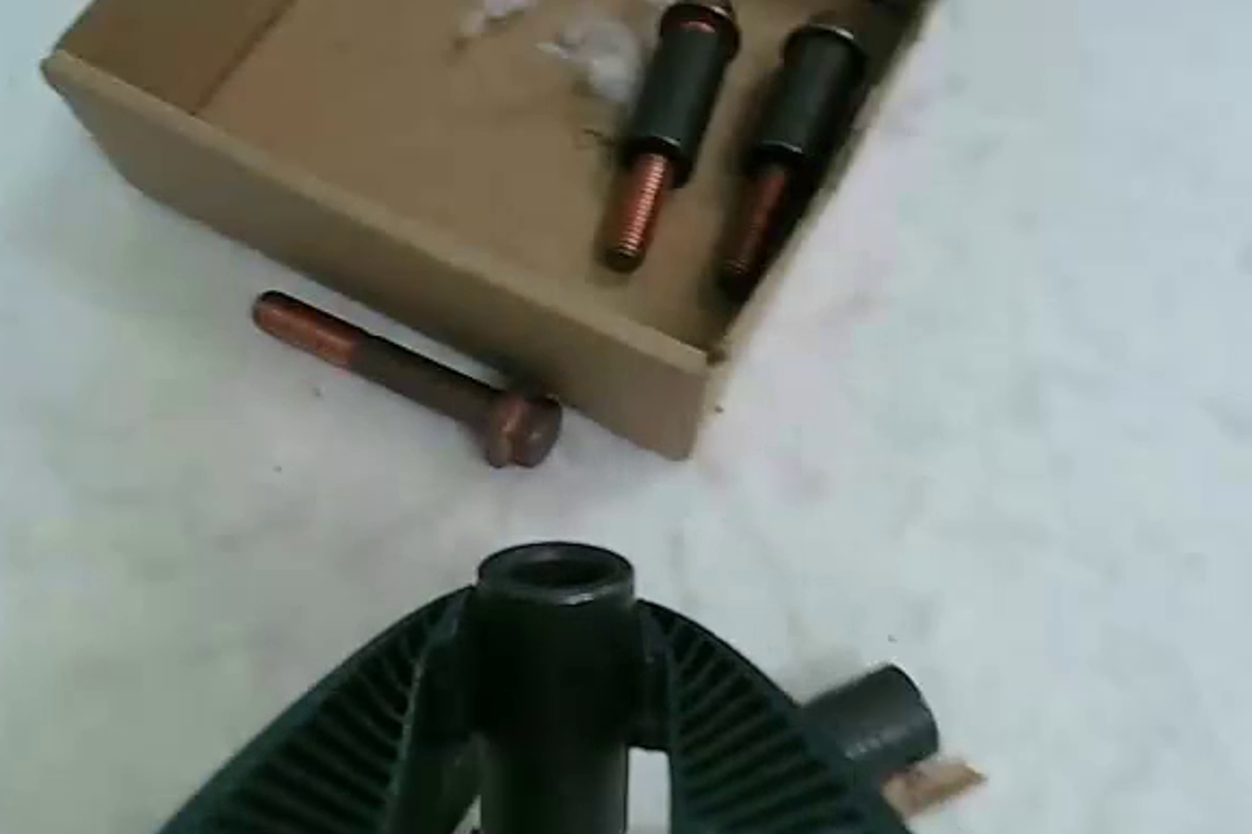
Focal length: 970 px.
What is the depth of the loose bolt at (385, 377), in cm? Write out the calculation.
True size ≈ 7.3 cm
Opposite edges: (262, 330), (553, 443)
Apparent size = √((553 − 262)² + (443 − 330)²) = 312 px
Distance = focal length × true size ÷ apparent size = 970 × 7.3 ÷ 312 = 22.7 cm
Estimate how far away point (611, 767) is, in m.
0.127
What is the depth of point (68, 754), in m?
0.187
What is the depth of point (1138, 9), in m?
0.267
